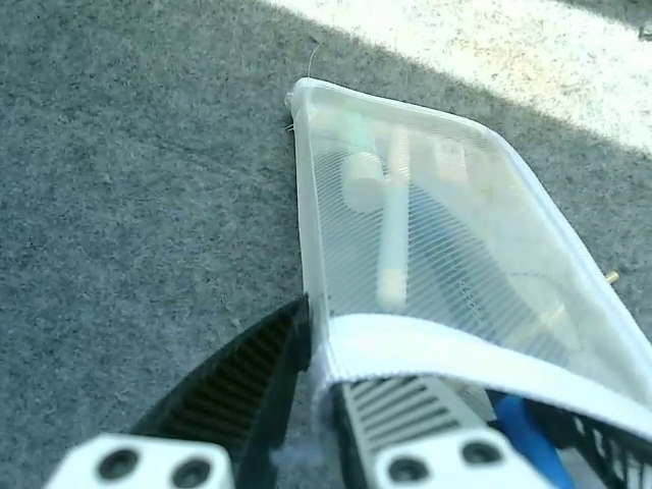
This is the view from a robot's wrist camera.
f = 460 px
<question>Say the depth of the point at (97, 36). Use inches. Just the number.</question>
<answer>11.3</answer>
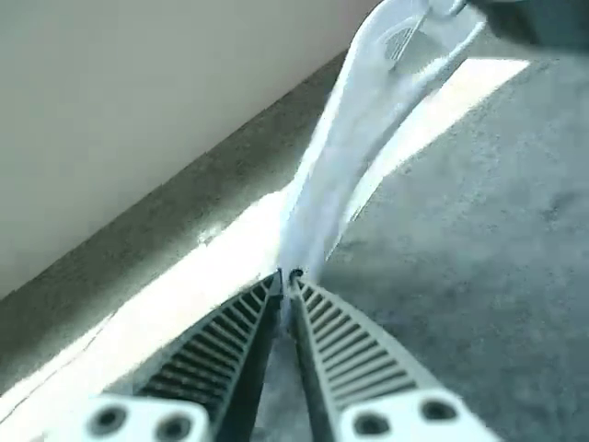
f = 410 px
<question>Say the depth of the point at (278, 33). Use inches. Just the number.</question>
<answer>18.1</answer>
